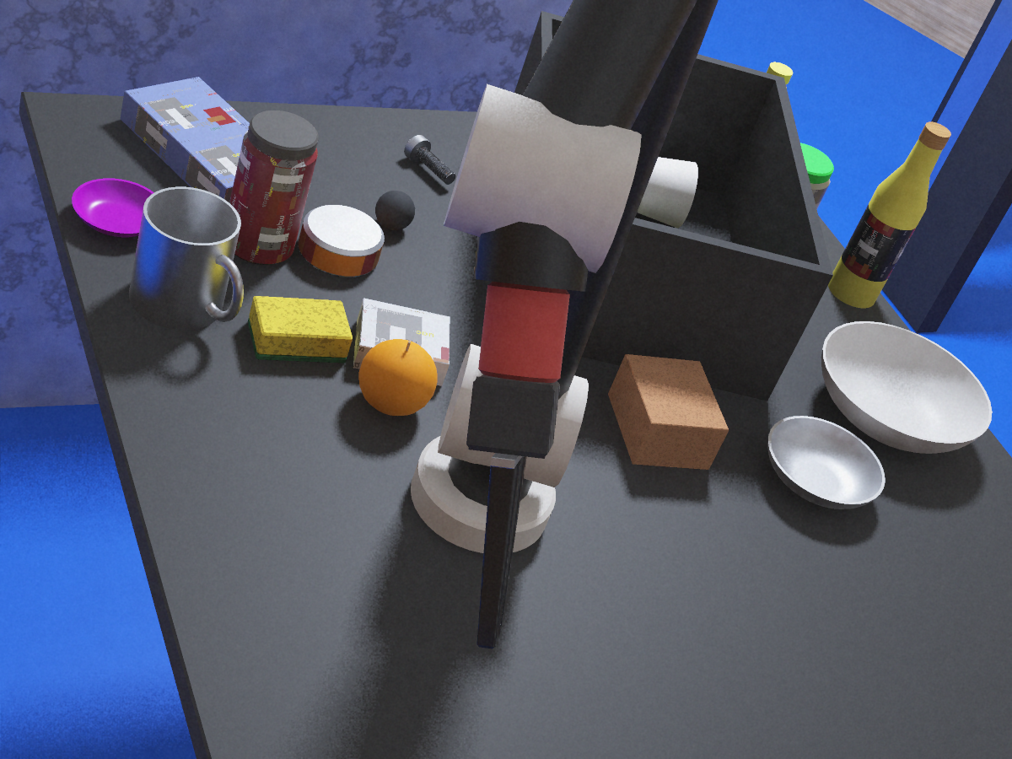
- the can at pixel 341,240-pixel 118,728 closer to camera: The can at pixel 341,240
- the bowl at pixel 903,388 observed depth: 174 centimeters
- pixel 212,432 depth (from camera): 139 centimeters
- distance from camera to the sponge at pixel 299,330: 148 centimeters
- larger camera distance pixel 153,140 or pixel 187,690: Pixel 153,140
